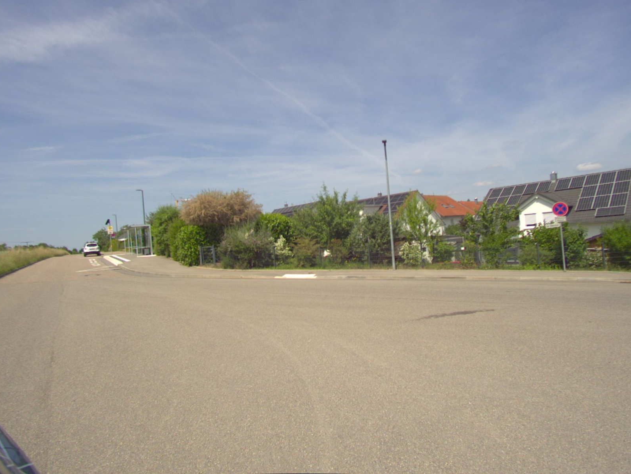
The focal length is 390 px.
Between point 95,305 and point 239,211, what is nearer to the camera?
point 95,305

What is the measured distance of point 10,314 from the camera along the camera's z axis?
8.83 metres

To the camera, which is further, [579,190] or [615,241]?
[579,190]

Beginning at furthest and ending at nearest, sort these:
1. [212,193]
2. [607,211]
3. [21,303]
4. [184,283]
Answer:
1. [607,211]
2. [212,193]
3. [184,283]
4. [21,303]

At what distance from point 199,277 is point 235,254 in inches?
108

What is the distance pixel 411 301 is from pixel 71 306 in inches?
343

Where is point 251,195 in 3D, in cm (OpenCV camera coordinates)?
(-398, -250, 2426)

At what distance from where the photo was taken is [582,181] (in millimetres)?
34414

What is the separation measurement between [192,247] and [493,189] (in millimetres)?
31595

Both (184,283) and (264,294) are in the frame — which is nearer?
(264,294)

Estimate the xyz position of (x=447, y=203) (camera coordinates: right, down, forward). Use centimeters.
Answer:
(2419, -607, 7327)

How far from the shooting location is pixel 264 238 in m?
21.8

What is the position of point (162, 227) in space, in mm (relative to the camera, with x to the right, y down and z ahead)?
(-10929, -659, 27710)

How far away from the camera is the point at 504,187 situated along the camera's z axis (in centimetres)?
3979

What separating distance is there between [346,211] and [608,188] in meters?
23.1

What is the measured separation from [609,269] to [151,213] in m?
34.2

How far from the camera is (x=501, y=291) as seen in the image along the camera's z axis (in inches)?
477

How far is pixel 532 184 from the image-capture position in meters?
37.8

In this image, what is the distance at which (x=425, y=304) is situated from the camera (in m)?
9.70

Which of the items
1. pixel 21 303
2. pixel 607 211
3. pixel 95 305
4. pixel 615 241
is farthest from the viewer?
pixel 607 211

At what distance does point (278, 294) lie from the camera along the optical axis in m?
11.9

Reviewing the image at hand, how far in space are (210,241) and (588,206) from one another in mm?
28919

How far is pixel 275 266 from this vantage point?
2071 cm
